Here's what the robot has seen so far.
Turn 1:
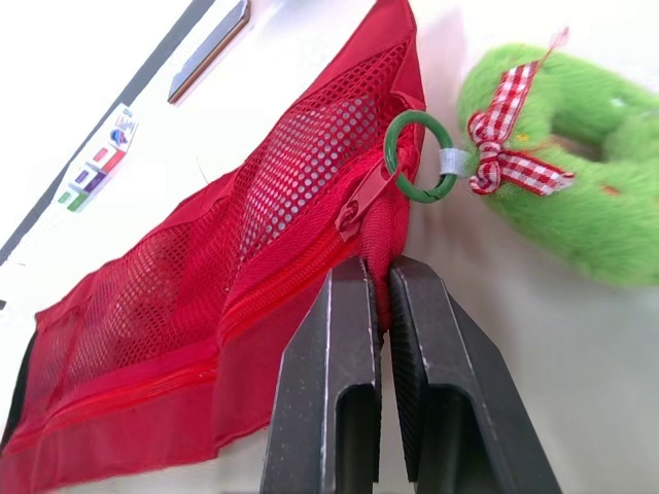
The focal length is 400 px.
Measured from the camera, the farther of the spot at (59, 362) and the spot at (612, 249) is the spot at (59, 362).
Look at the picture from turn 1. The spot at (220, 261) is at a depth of 18.3cm.
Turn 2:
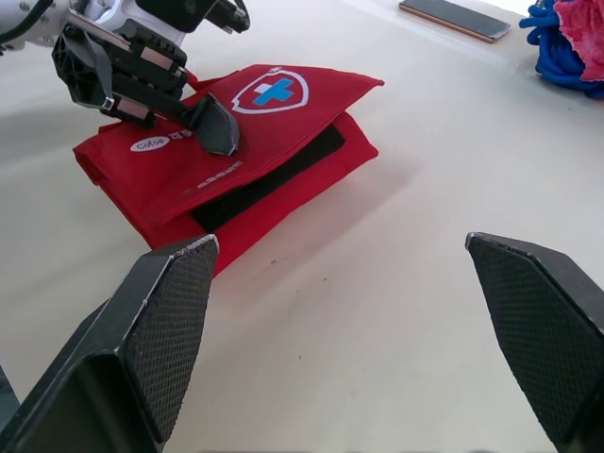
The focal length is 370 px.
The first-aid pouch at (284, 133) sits 23.8cm from the camera.
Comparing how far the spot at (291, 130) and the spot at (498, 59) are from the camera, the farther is the spot at (498, 59).
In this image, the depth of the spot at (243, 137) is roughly 24.4cm.
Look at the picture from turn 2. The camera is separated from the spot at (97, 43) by 21.9cm.
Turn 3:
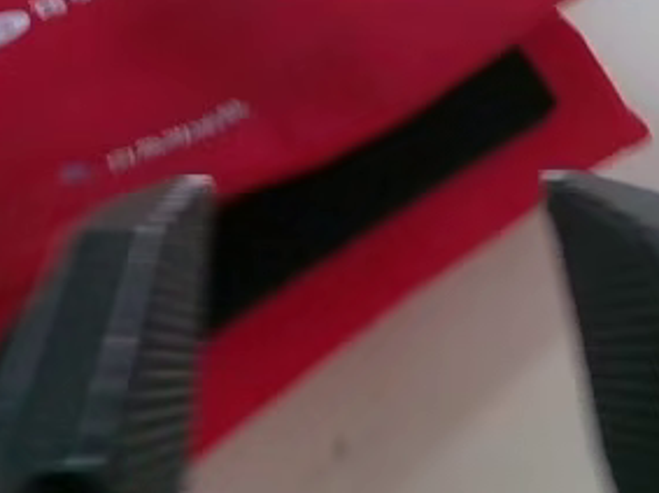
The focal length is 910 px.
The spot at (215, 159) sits 19.5cm from the camera.
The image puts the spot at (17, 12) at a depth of 23.8cm.
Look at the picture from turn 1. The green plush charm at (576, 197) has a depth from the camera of 8.4cm.
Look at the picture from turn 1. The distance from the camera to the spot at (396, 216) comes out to 9.7cm.
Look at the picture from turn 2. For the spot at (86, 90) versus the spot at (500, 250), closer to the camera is the spot at (500, 250).
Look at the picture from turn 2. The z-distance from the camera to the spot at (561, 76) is 39.1cm.
